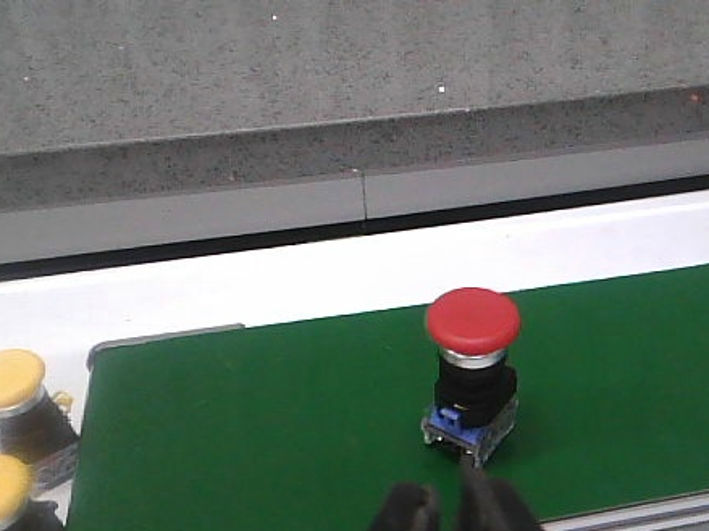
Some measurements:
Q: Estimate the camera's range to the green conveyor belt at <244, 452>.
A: It's roughly 36.2 centimeters from the lens.
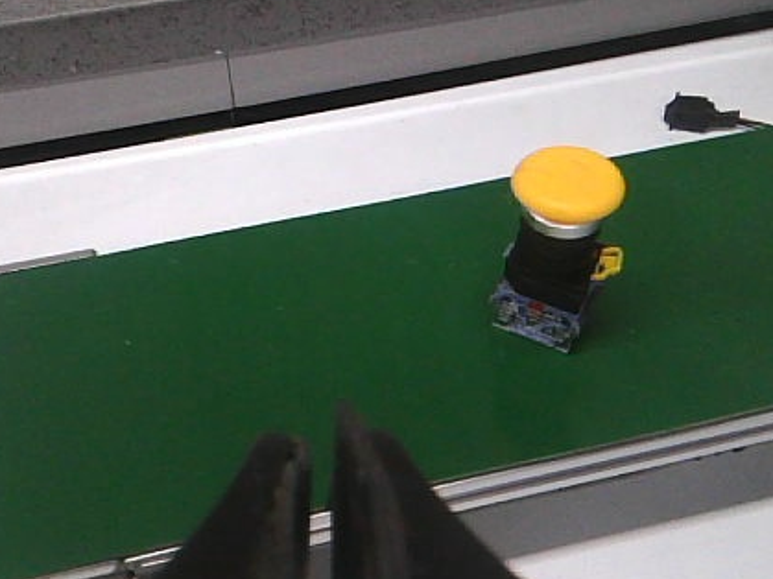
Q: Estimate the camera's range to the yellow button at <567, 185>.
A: It's roughly 30.8 centimeters from the lens.
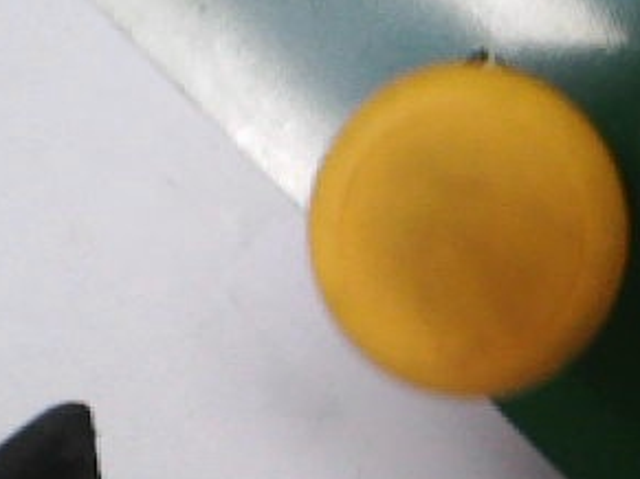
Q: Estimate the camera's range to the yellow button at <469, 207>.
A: It's roughly 13.5 centimeters from the lens.
